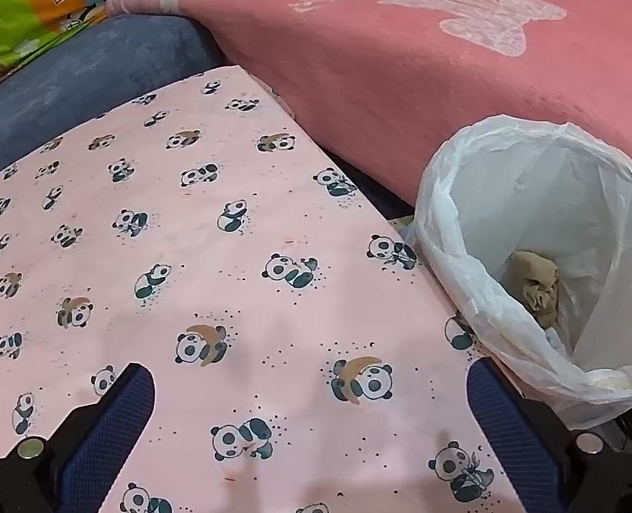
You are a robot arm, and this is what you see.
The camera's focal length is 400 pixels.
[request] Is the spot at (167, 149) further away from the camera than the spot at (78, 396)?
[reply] Yes.
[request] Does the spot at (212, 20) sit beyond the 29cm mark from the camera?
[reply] Yes.
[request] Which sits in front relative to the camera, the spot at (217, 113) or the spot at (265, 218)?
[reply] The spot at (265, 218).
